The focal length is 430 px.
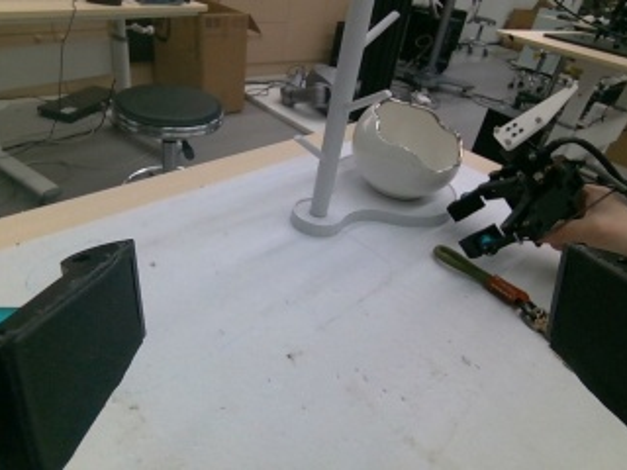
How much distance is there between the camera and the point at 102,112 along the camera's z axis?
2.132 meters

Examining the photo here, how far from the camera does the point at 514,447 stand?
0.295 meters

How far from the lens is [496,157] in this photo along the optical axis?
222.0 centimetres

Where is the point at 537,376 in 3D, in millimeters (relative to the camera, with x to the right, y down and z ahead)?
(183, 116, 351)

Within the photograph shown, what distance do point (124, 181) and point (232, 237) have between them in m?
1.406

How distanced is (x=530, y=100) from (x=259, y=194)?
3.460 metres

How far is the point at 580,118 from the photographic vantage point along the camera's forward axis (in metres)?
1.925

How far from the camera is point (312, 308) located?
0.371 metres

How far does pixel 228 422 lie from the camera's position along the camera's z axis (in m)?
0.275

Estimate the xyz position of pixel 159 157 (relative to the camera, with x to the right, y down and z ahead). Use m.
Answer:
(-0.683, -0.343, 1.865)

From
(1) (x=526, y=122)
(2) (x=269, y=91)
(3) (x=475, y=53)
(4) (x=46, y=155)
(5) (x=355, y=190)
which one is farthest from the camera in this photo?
(3) (x=475, y=53)

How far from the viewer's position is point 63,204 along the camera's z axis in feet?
1.489

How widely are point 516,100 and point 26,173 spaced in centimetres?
339.0

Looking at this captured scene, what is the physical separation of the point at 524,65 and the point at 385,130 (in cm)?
425.6

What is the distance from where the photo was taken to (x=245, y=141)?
7.021 feet

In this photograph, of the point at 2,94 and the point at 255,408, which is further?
the point at 2,94

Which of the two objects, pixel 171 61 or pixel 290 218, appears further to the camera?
pixel 171 61
